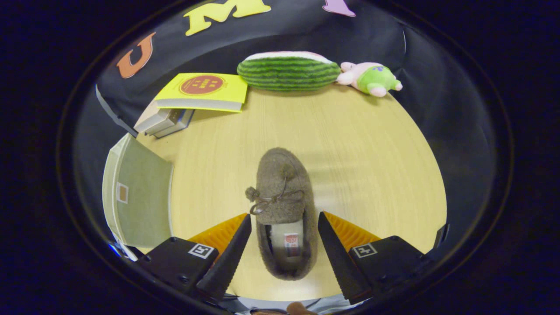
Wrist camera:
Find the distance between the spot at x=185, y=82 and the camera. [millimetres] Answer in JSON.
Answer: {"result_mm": 285}
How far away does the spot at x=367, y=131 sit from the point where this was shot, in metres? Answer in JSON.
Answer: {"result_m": 0.29}
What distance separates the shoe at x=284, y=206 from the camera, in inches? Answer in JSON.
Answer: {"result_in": 6}
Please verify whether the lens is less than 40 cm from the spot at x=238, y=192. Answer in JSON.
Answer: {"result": true}
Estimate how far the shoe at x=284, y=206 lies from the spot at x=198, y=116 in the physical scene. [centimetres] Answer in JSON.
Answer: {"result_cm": 42}
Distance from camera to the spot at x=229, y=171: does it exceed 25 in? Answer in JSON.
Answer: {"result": false}
